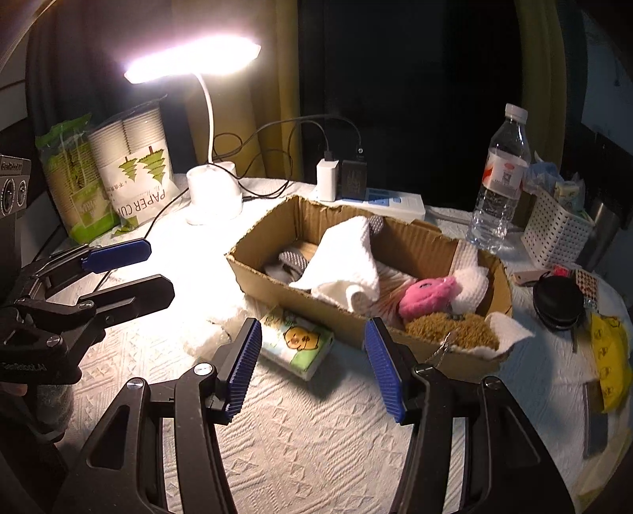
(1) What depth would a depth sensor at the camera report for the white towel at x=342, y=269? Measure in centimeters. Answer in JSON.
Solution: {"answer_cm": 19.8}
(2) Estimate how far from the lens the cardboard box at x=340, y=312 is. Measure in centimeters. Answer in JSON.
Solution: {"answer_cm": 17.2}
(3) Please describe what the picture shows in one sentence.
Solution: The picture shows black gripper jaws with blue pads in front of a table with a white textured cover, on which a lit lamp, a cardboard box of cloths and soft items, a plastic bottle and various other household items are arranged.
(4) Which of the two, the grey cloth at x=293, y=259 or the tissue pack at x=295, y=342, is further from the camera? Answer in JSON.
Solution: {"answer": "grey cloth"}
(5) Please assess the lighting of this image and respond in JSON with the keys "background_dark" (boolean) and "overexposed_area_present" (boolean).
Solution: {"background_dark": true, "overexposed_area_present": true}
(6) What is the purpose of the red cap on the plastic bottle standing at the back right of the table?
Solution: The cap on that bottle is white, not red.
